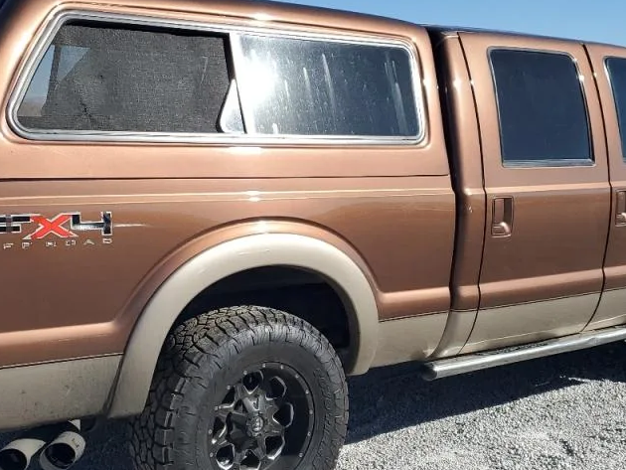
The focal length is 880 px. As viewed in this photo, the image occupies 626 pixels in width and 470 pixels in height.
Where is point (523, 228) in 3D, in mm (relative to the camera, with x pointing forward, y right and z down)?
(4089, 969, -31)

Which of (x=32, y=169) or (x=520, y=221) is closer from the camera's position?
(x=32, y=169)

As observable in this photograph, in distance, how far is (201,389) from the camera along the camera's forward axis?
3.05 metres

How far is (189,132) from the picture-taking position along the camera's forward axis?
10.4 ft

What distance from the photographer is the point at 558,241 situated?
427 centimetres

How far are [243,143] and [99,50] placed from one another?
0.61m

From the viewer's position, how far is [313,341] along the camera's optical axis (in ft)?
11.0

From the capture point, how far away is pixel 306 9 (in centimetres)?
361

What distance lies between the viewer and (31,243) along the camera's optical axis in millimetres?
2748

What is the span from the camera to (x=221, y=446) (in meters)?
3.24

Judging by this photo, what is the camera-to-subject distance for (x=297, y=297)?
3.86 m

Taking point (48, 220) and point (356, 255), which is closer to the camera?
point (48, 220)

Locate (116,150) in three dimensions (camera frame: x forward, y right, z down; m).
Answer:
(2.97, -0.67, -0.29)

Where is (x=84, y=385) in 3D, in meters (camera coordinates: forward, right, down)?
(2.94, -0.77, 0.51)

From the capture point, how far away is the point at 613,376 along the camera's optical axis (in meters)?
5.47

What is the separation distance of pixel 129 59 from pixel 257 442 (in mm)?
1489

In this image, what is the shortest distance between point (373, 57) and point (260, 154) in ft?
2.68

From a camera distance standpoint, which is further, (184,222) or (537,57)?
(537,57)

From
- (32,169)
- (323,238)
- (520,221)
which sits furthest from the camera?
(520,221)

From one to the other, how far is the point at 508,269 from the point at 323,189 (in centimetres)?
113

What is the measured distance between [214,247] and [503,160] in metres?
1.60

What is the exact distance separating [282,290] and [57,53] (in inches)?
55.2

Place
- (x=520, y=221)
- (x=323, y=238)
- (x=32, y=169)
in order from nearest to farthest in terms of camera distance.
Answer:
(x=32, y=169) → (x=323, y=238) → (x=520, y=221)
